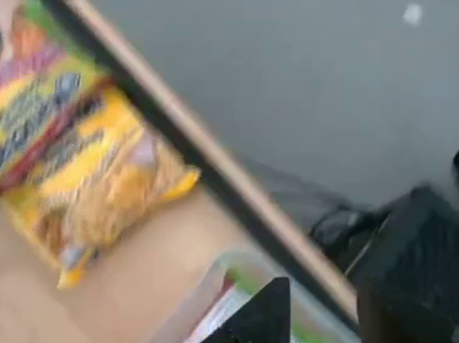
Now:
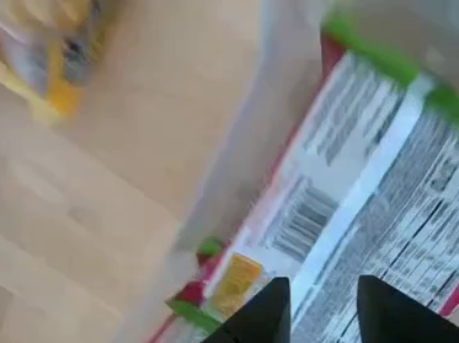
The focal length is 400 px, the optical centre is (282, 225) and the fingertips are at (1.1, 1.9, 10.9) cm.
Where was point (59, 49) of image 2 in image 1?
[91, 252]
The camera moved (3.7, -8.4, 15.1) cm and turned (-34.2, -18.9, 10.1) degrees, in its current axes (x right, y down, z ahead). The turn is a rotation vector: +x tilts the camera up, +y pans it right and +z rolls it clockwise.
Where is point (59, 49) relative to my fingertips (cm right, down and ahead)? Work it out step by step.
Same point in image 1: (91, 252)
Lens distortion: small
With the camera's turn undone = (91, 252) rotated by (34.2, 18.9, -10.1) degrees = (210, 25)
Shift in x = 210 − 59 = 151 px
Pixels from centre = 210 − 282 = -72 px
Depth = (focal length × move right − pixels from centre × move ahead) / shift = (400 × 3.7 − (-72) × 15.1) / 151 = (1480 − (-1087.2)) / 151 = 2567.2 / 151 = 17.0 cm
Right of the camera ≈ -9.6 cm
Down from the camera ≈ -7.6 cm
Offset = (right, down, depth) − fingertips = (-9.6, -7.6, 17.0) − (1.1, 1.9, 10.9) = (-10.7, -9.5, 6.1) cm
If I closed now, would that point be between the fingertips? no
